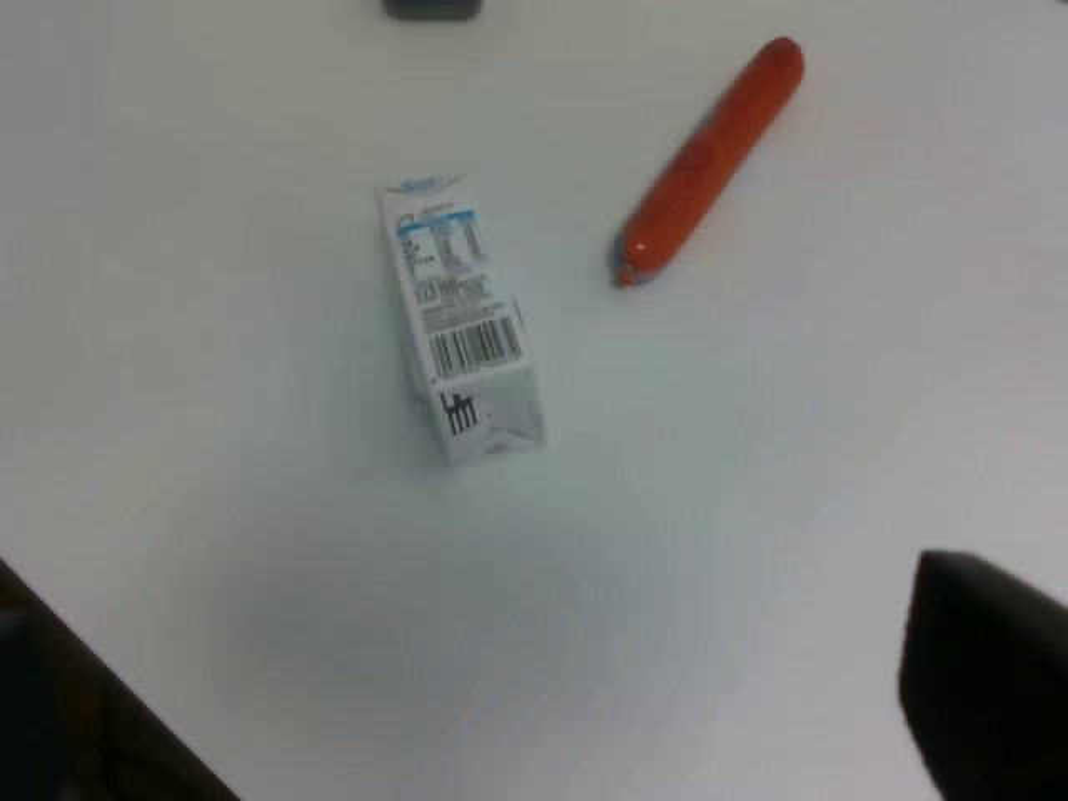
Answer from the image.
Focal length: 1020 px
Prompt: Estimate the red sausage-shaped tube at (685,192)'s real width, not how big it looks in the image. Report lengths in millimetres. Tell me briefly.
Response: Side to side, the width of the red sausage-shaped tube at (685,192) is about 25 millimetres.

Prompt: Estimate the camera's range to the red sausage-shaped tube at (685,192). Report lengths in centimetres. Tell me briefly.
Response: Along the camera's viewing axis, the red sausage-shaped tube at (685,192) is 45.7 centimetres out.

